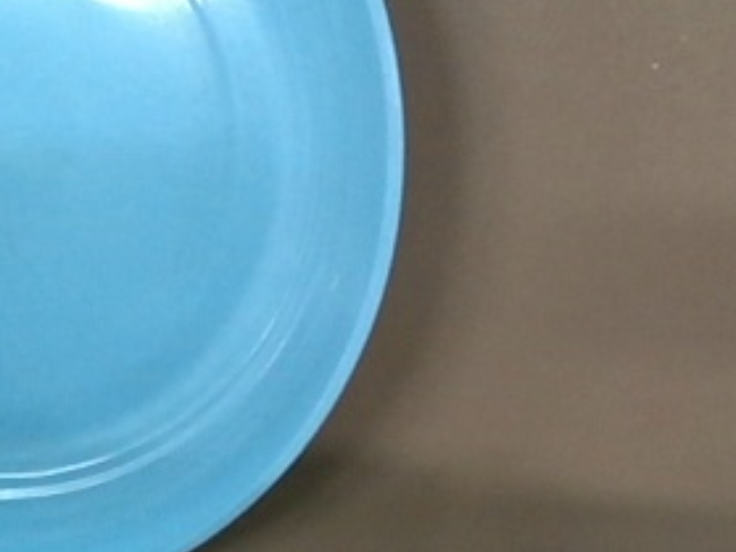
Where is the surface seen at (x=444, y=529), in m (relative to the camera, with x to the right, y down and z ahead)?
(0.018, 0.057, 0.231)

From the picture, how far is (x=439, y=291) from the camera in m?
0.222

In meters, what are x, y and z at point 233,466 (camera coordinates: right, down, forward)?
(-0.028, 0.040, 0.224)

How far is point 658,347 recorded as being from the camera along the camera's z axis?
8.49 inches

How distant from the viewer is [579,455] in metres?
0.223

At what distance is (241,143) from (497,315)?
0.065 metres

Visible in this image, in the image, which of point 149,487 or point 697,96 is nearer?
point 697,96

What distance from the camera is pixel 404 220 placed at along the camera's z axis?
0.221 metres

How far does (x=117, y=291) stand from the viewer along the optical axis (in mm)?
228

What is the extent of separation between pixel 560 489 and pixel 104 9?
0.464 ft

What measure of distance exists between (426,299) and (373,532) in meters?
0.055

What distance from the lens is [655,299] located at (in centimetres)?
21.4

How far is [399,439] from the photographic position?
0.753ft

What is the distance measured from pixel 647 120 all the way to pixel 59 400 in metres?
0.141

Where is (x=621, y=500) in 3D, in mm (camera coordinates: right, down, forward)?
(56, 50, 223)

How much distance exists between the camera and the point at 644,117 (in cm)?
20.8

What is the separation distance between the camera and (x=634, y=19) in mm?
205

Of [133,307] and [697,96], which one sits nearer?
[697,96]

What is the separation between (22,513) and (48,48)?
10.1 cm
